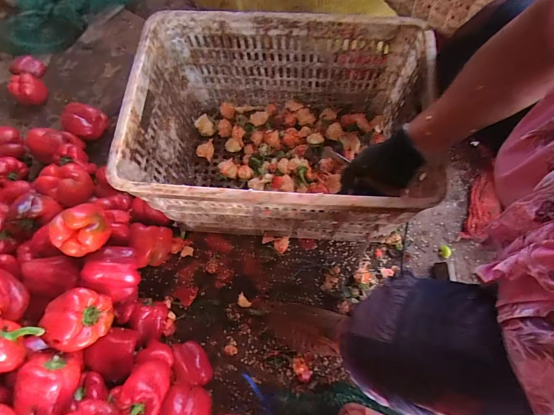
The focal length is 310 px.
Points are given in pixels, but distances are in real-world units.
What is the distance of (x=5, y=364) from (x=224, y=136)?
1.936 feet

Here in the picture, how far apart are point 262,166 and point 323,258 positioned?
26.3 centimetres

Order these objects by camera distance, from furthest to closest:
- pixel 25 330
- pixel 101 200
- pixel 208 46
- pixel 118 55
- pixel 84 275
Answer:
pixel 118 55 > pixel 101 200 > pixel 208 46 > pixel 84 275 > pixel 25 330

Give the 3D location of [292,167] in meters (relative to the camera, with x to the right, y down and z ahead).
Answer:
(0.036, -0.091, 0.704)

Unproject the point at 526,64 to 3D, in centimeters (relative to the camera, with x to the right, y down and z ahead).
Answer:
(26.3, -15.0, 31.5)

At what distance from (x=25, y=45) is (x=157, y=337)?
939 mm

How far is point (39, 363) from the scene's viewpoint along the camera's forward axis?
484 mm

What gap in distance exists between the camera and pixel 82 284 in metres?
0.564

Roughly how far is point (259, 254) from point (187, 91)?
0.425 meters

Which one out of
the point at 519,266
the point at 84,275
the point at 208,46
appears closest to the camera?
the point at 519,266

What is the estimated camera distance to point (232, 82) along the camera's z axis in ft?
2.396

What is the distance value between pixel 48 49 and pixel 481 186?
128.4cm

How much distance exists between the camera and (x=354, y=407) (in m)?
0.611

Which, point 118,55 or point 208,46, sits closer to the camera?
point 208,46

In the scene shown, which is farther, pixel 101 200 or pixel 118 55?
pixel 118 55

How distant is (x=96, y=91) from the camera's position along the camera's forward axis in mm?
861

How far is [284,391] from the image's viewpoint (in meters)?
0.637

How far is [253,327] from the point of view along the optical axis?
2.195ft

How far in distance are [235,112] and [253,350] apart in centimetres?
56.6

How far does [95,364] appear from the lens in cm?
56.9

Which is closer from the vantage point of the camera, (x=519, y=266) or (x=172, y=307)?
(x=519, y=266)

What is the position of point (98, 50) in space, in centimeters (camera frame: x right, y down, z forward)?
(-52.3, -46.2, 92.3)

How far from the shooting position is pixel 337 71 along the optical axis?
2.186ft
